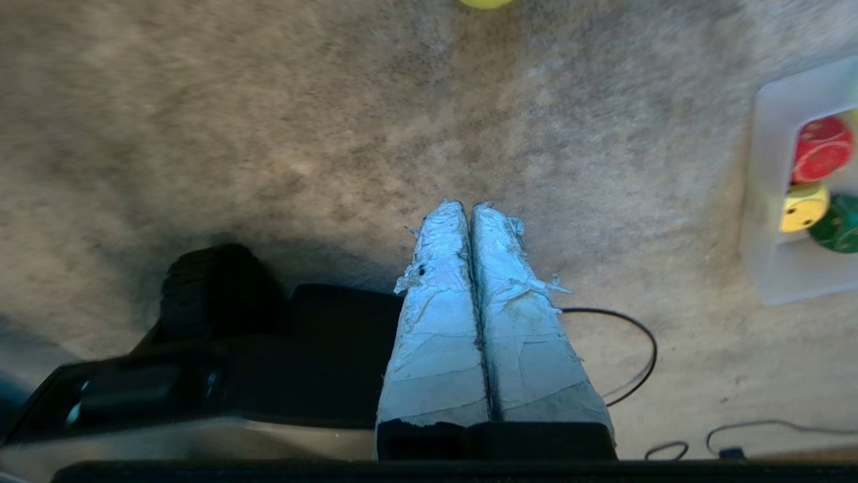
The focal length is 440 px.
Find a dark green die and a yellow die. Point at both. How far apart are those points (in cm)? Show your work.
Dark green die: pixel (838, 225), depth ≈ 48.3 cm
Yellow die: pixel (802, 206), depth ≈ 45.0 cm
Offset in the image plane ≈ 7.0 cm
Depth offset = 48.3 - 45.0 = 3.3 cm
Straight-line distance = √(offset in the image plane² + depth offset²) = √(7.0² + 3.3²) = 7.7 cm
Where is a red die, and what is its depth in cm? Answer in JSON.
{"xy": [821, 148], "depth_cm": 40.3}
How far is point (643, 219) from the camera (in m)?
0.530
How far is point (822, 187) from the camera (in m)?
0.447
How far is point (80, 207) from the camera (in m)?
0.518
